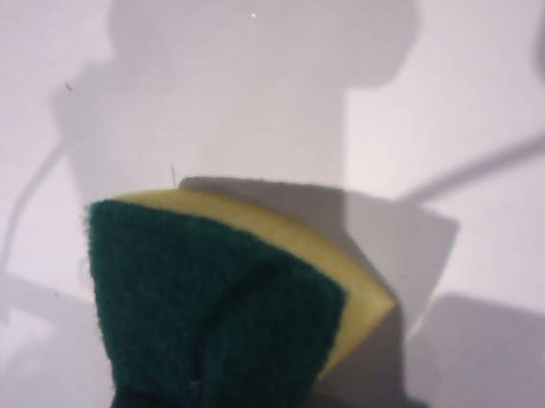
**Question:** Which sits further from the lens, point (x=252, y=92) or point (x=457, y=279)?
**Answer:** point (x=252, y=92)

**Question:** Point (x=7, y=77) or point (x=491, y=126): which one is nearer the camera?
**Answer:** point (x=491, y=126)

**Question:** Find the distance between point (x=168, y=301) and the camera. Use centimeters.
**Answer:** 9.6 centimeters

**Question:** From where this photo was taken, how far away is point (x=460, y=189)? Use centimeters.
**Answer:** 9.6 centimeters

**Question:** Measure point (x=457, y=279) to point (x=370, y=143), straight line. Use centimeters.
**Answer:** 3.6 centimeters

